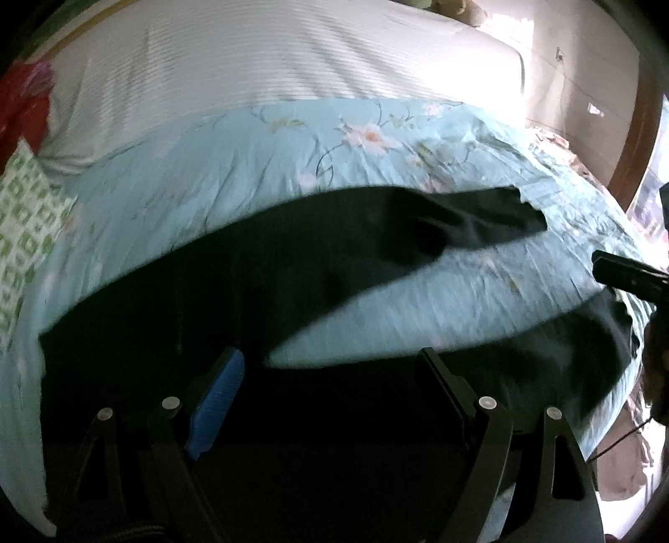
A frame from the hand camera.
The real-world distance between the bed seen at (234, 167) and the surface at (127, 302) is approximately 25.2 centimetres.
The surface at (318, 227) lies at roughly 26.7 centimetres from the camera.
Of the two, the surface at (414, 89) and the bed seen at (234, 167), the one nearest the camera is the bed seen at (234, 167).
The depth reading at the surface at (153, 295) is 21.6 centimetres.
